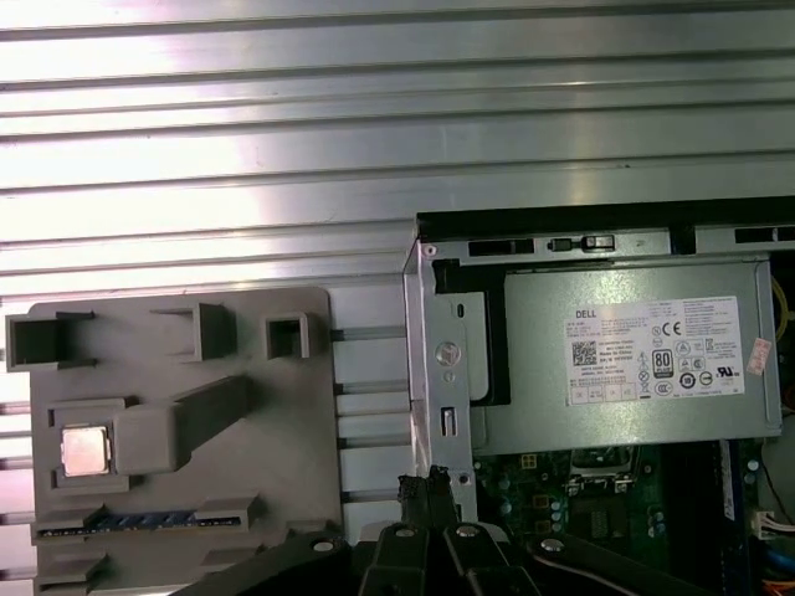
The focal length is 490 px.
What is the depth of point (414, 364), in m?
0.357
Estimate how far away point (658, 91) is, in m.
0.380
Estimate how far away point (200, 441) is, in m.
0.262
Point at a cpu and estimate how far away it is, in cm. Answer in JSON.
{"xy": [86, 451], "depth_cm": 34.1}
